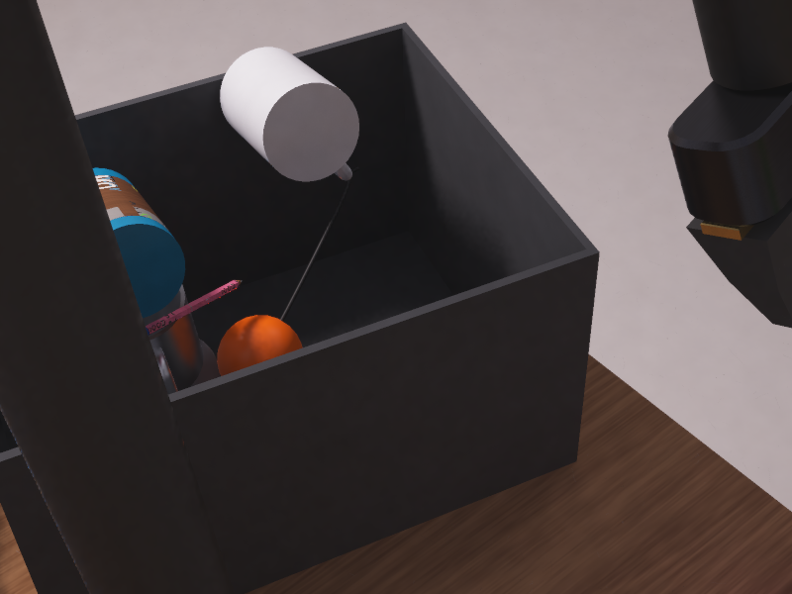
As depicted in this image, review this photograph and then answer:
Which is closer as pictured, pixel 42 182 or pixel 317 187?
pixel 42 182

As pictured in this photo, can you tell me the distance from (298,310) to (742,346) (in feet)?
3.332

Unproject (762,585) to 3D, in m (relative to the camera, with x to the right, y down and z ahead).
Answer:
(0.259, 0.203, 0.918)

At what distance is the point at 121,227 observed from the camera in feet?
2.743

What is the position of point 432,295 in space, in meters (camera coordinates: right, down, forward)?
(0.031, -0.001, 1.128)

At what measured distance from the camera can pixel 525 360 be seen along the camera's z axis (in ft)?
2.910

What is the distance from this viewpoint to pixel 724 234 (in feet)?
1.791

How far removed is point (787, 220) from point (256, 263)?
0.654m

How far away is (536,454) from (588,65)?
5.260 ft

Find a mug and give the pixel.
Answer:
[290, 115]

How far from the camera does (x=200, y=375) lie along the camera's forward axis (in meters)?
1.002

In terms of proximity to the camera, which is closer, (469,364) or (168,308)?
(469,364)

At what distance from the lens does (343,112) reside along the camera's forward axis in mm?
931

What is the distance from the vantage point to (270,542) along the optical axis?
2.948 feet

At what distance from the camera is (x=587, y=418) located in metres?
1.030

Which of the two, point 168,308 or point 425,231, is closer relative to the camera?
point 168,308

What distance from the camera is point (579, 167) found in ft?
7.353

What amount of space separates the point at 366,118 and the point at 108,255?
0.614 metres
